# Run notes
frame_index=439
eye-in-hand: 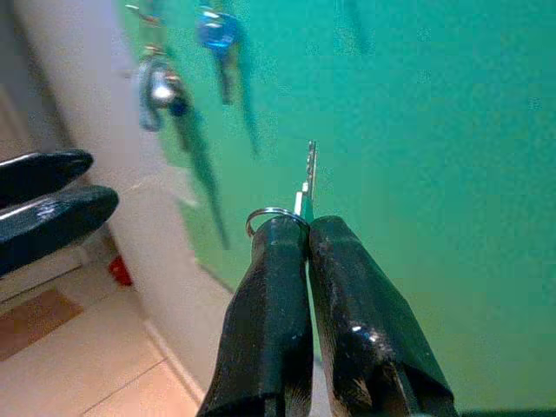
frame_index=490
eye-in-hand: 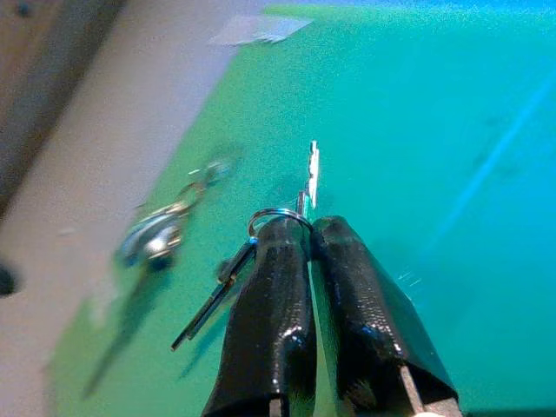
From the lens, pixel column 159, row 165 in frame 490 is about 35.9 centimetres away.
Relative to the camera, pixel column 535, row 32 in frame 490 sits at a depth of 14.7 centimetres.
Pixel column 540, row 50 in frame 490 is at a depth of 14.3 centimetres.
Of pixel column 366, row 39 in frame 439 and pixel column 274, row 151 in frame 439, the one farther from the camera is pixel column 274, row 151 in frame 439.
